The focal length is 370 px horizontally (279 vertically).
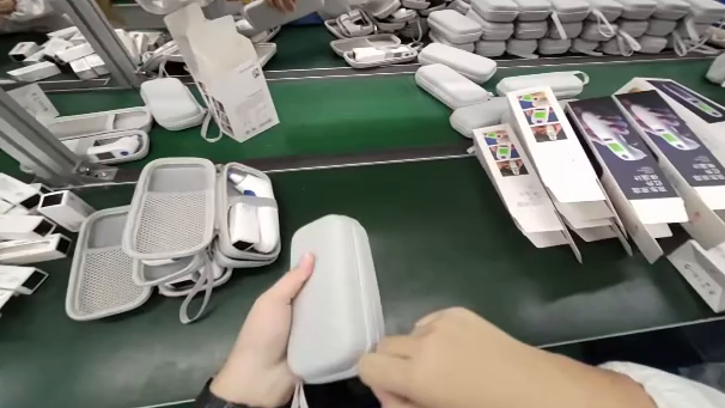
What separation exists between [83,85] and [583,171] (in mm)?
966

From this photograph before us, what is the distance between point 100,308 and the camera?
0.459m

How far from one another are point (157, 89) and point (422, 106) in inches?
20.32

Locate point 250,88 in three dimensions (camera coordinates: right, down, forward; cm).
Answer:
(-18.1, -24.5, 56.6)

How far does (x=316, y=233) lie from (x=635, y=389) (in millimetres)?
287

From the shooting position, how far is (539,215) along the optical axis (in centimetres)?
46.3

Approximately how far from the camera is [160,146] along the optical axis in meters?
0.669

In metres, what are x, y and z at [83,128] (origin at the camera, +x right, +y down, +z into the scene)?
(-0.491, -0.178, 0.653)

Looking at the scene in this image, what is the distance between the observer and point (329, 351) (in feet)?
1.048

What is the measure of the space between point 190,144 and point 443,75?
1.697 feet

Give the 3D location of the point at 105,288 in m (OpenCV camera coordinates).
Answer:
(-0.288, 0.119, 0.468)

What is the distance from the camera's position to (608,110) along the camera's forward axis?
1.433 feet

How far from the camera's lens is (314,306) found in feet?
1.134

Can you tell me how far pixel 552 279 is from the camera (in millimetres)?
526

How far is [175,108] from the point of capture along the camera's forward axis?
657mm

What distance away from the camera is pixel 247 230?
18.10 inches
